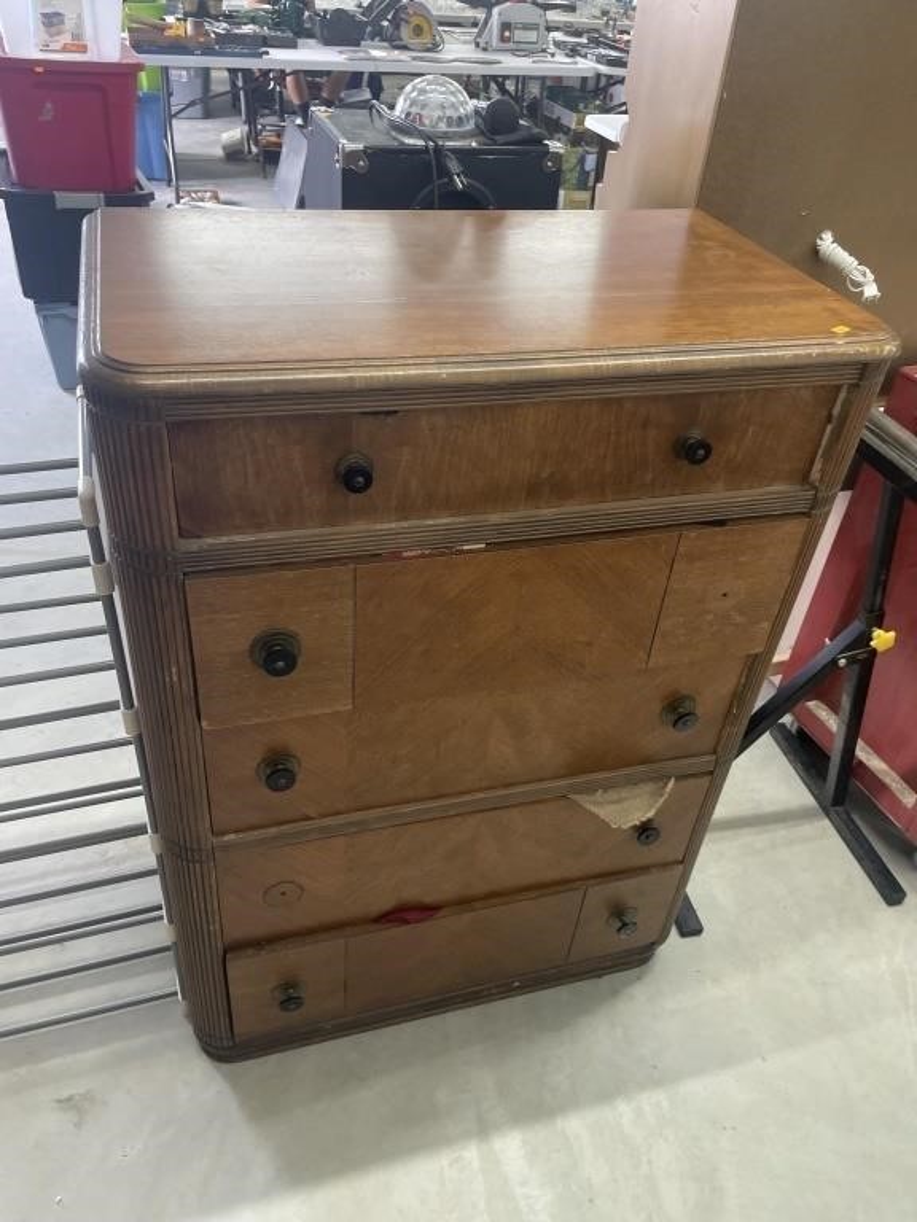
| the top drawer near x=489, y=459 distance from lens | 1.56 meters |
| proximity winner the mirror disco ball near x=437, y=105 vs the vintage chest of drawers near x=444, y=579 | the vintage chest of drawers |
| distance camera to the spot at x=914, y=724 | 2.60 meters |
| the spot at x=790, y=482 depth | 1.72 meters |
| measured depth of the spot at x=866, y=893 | 2.62 meters |
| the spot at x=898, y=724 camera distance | 2.64 meters |
